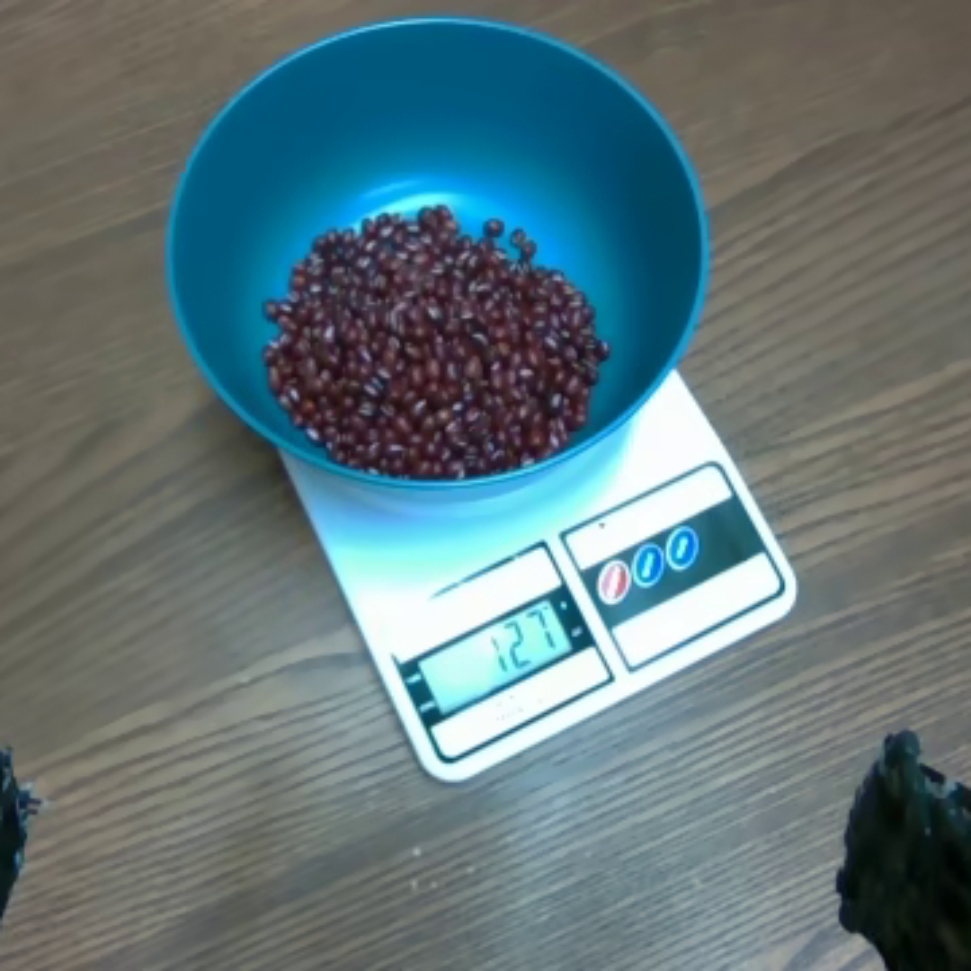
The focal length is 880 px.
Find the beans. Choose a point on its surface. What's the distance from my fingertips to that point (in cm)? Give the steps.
Where the fingertips would meet: at (439, 797), depth ≈ 9.5 cm
Beans: at (443, 341), depth ≈ 31.1 cm
Forward = object depth - fingertip depth = 31.1 - 9.5 = 21.6 cm
Right of the fingertips ≈ -0.1 cm
Down from the fingertips ≈ -8.5 cm
Straight-line distance = sqrt(forward^2 + right^2 + down^2) = sqrt(21.6^2 + (-0.1)^2 + (-8.5)^2) = 23.2 cm
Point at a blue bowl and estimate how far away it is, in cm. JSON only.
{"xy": [392, 122], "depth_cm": 32.6}
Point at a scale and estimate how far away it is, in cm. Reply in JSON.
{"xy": [370, 567], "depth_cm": 32.0}
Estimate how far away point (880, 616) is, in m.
0.334
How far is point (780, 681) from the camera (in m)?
0.327
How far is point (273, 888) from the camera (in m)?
0.305
